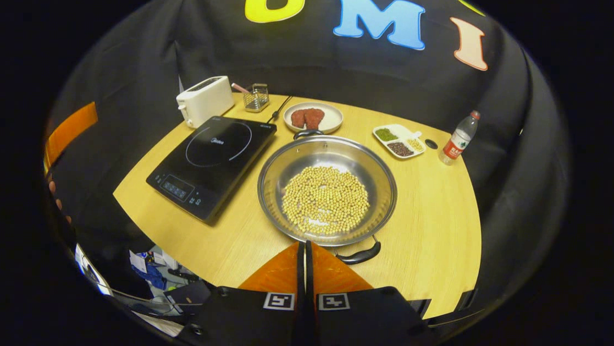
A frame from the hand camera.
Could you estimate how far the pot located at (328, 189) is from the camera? around 38.2 centimeters
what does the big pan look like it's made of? it looks like shiny metal, probably stainless steel.
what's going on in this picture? a gripper with orange fingers is facing a table set with a big pan of yellowish beans or grains, a black cooktop, a white toaster, a bottle and a couple of dishes of food.
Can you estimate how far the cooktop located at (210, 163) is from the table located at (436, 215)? around 57.7 centimeters
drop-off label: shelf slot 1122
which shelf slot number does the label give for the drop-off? the label says shelf slot 1122.
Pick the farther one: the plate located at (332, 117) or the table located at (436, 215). the plate
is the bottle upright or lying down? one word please upright
